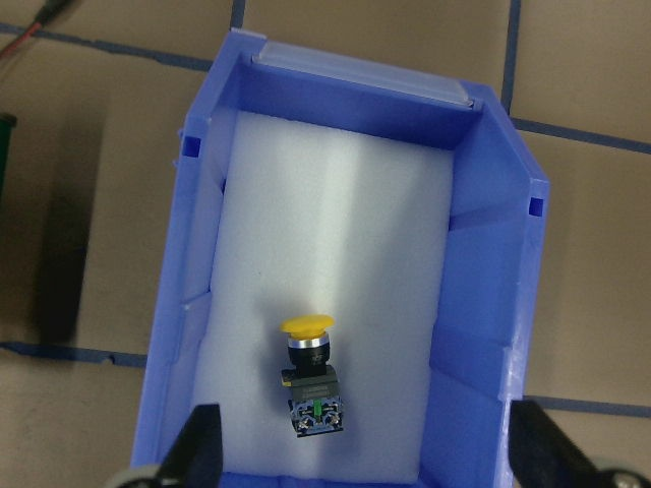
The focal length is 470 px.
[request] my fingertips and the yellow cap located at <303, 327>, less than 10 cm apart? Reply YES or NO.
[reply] NO.
